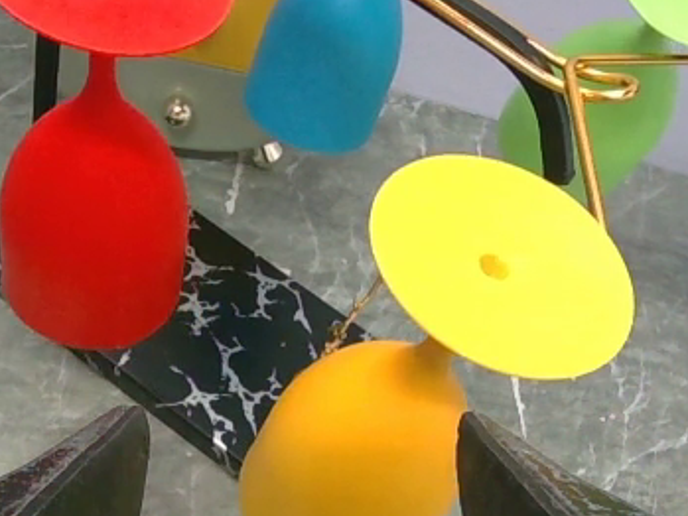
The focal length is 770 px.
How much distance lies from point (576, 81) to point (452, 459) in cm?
14.2

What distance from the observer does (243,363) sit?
1.562ft

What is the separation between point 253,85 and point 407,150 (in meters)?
0.284

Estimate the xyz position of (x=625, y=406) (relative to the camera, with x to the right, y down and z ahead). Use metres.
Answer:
(0.214, 0.114, 0.587)

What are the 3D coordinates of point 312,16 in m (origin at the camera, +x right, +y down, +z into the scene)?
(-0.017, -0.128, 0.424)

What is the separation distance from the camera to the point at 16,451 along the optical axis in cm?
41.0

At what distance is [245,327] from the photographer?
49.4 centimetres

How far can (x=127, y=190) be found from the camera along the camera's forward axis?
289mm

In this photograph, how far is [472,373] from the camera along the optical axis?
0.559 meters

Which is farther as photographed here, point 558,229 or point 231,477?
point 231,477

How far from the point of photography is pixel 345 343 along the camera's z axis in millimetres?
518

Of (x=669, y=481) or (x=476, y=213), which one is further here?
(x=669, y=481)

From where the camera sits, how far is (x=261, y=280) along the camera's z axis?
527 millimetres

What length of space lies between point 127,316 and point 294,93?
180 millimetres

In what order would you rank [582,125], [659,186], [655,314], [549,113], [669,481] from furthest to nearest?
[659,186], [655,314], [669,481], [549,113], [582,125]

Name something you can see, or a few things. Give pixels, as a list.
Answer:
- yellow glass (359, 446)

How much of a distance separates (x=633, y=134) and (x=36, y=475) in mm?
386

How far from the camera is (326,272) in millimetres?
580
